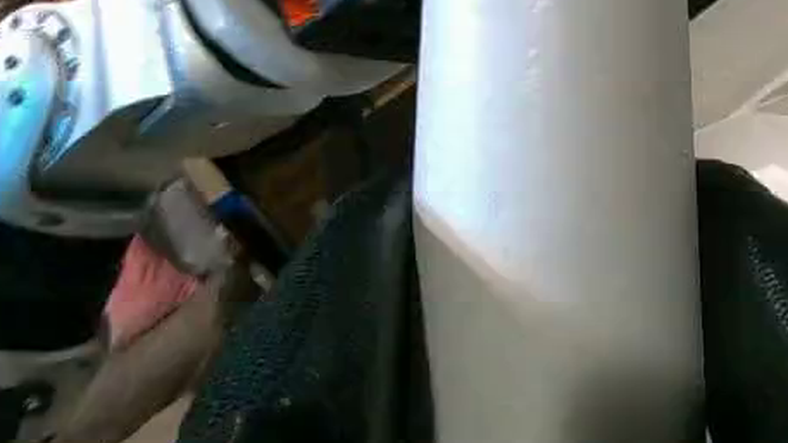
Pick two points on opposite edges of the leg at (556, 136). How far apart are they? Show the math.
Real size ≈ 3.7 cm
Endpoints: (415, 140), (691, 133)
Apparent size = sqrt((691 - 415)^2 + (140 - 133)^2) = 276 px
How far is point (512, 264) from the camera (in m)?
0.080
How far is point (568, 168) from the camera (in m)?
0.082
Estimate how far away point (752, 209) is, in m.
0.085
